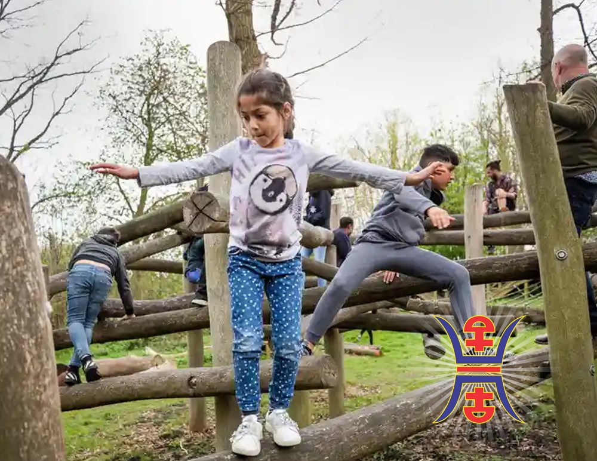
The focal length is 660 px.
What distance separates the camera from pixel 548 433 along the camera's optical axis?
17.3 ft

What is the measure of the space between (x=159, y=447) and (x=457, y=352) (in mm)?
3728

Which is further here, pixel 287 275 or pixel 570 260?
pixel 570 260

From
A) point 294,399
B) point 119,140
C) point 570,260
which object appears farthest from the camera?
point 119,140

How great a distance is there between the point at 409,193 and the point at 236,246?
110 cm

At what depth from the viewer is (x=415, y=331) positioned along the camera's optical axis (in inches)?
246

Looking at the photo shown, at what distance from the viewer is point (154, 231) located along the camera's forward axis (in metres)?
4.91

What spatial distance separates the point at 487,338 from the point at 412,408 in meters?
0.69

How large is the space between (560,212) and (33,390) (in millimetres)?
2384

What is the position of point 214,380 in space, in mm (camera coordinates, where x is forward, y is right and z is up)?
(3914, -496, -885)

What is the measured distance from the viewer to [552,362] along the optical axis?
3016mm

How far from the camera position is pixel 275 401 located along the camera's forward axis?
8.30ft

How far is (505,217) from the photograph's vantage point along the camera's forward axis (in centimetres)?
732

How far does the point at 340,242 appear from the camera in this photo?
7102 millimetres

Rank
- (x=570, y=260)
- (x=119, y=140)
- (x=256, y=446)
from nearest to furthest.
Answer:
(x=256, y=446) < (x=570, y=260) < (x=119, y=140)

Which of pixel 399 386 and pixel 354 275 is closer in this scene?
pixel 354 275

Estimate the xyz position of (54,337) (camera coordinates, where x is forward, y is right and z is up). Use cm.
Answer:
(479, -176, -78)

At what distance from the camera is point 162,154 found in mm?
13141

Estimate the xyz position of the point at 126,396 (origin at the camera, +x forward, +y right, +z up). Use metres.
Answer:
(4.12, -1.07, -1.04)

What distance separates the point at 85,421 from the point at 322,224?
11.2 feet

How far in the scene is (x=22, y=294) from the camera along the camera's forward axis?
154 cm

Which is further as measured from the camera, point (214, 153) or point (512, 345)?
point (512, 345)

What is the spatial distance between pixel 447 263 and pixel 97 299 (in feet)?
8.21
